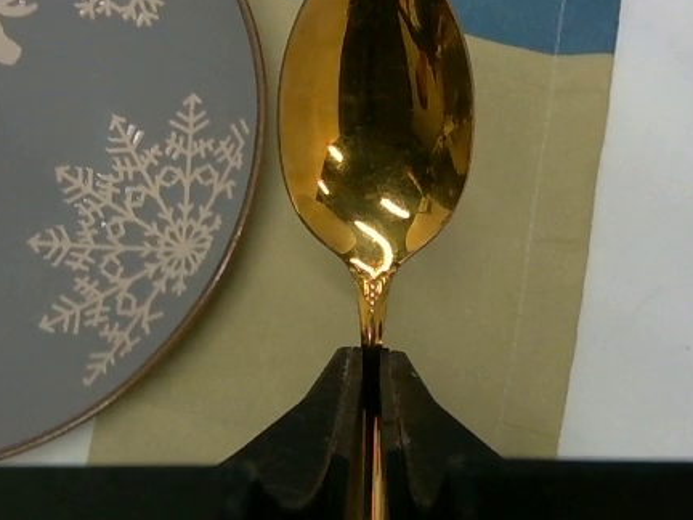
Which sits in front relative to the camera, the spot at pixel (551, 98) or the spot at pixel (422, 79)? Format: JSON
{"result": "spot at pixel (422, 79)"}
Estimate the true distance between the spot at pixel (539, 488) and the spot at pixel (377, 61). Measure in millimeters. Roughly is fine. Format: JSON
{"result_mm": 115}
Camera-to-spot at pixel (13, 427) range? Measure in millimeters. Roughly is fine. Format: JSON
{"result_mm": 186}
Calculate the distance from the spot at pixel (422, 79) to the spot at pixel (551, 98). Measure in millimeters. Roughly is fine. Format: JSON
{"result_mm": 104}
